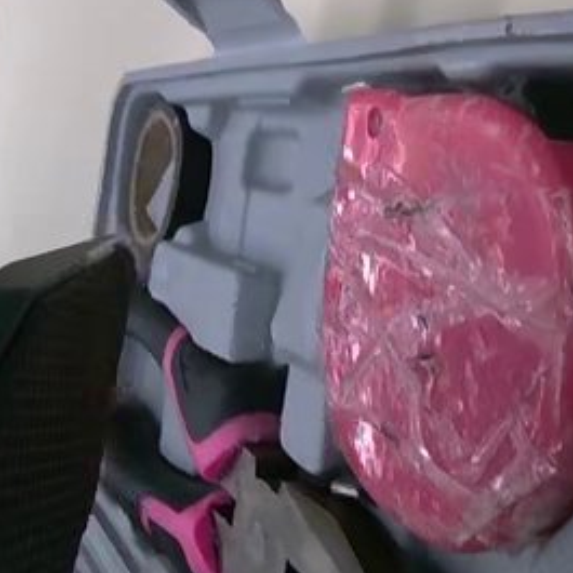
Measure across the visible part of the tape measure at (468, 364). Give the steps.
Real span ≈ 5.6 cm
Opposite edges: (449, 551), (497, 97)
Span in the image = sqrt((497 - 449)^2 + (551 - 97)^2) = 457 px
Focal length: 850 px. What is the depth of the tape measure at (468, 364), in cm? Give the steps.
Depth = focal length * real span / span in the image = 850 * 5.6 / 457 = 10.4 cm
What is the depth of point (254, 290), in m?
0.167
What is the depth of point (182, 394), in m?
0.183
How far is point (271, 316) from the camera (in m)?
0.168
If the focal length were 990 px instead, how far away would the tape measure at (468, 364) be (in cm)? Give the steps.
Depth = focal length * real span / span in the image = 990 * 5.6 / 457 = 12.1 cm
